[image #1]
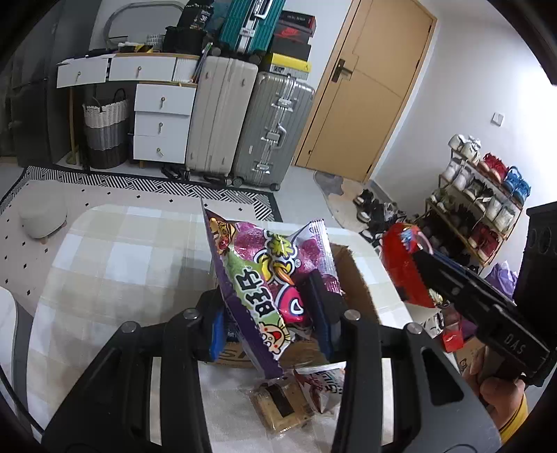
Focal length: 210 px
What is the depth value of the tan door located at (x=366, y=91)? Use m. approx. 1.93 meters
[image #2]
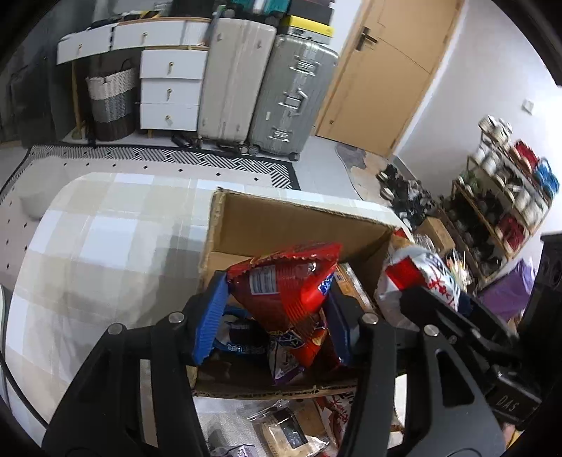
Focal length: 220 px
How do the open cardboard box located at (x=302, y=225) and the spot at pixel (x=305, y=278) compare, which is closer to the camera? the spot at pixel (x=305, y=278)
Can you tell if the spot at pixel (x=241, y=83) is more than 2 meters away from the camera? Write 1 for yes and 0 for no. 0
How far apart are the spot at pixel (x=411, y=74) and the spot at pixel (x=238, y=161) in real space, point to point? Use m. approx. 2.20 meters
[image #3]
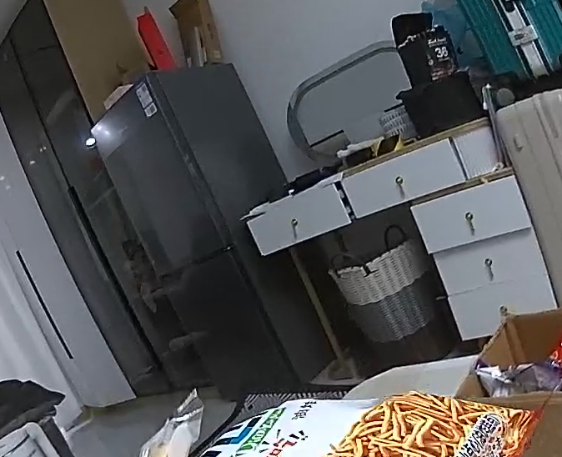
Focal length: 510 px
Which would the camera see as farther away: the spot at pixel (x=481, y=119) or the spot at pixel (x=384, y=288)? the spot at pixel (x=384, y=288)
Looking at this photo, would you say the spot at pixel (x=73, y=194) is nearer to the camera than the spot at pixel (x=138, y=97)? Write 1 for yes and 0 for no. 0
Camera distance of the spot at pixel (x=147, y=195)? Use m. approx. 2.60 meters
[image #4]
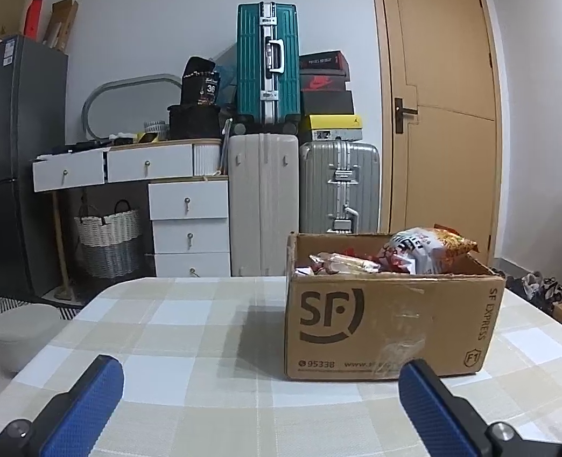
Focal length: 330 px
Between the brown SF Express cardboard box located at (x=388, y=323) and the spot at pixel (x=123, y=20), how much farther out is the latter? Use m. approx. 1.58 meters
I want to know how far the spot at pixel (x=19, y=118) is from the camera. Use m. approx. 1.48 meters
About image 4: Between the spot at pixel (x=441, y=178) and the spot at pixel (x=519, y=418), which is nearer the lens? the spot at pixel (x=519, y=418)
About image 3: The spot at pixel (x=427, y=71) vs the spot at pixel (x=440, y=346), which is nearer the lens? the spot at pixel (x=427, y=71)
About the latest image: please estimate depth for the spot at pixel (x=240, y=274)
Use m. approx. 1.66 meters
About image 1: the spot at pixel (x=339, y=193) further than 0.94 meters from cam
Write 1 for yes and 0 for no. 1
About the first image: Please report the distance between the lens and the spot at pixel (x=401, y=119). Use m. approx. 2.30 meters
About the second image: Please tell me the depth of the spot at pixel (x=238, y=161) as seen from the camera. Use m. approx. 1.33 meters
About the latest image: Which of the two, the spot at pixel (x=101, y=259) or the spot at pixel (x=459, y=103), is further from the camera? the spot at pixel (x=459, y=103)
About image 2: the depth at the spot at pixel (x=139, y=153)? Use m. approx. 1.14 meters
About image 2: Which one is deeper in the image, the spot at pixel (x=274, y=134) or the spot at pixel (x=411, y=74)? the spot at pixel (x=411, y=74)
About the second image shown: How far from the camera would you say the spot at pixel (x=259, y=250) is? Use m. approx. 0.28 meters
